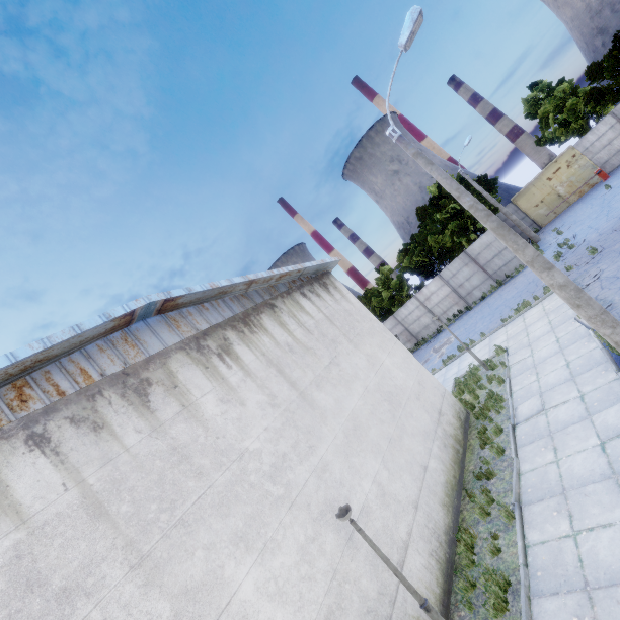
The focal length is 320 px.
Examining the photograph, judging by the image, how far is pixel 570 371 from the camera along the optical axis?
1003 centimetres

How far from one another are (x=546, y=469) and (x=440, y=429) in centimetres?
335

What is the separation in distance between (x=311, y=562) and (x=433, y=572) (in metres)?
3.21

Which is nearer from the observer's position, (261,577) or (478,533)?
(261,577)

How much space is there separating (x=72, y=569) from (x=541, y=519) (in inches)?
331

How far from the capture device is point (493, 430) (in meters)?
10.2

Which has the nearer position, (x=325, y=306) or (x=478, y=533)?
(x=478, y=533)

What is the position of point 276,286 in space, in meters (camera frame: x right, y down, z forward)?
(-1.12, -0.79, 10.74)

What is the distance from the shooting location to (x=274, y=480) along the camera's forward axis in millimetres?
6394

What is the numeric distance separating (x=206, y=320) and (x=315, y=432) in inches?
150

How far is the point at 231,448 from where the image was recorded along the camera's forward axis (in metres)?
6.32

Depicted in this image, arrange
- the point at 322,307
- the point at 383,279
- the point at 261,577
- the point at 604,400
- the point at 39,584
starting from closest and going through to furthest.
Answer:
1. the point at 39,584
2. the point at 261,577
3. the point at 604,400
4. the point at 322,307
5. the point at 383,279

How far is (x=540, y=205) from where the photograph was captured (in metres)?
29.8

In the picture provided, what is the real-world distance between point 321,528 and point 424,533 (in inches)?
119

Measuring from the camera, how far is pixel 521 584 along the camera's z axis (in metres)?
5.94

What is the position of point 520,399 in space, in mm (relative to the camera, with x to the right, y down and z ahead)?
(7037, 3004, 10882)

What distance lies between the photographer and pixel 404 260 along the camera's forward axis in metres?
31.9

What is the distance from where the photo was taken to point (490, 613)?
5870mm

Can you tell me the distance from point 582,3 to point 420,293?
93914mm

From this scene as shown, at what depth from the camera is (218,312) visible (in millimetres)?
8454

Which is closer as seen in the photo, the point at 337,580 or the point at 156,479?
the point at 156,479

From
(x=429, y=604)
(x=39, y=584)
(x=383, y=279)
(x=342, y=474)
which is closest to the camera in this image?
(x=39, y=584)

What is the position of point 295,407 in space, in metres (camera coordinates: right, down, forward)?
(-0.36, 2.38, 7.88)
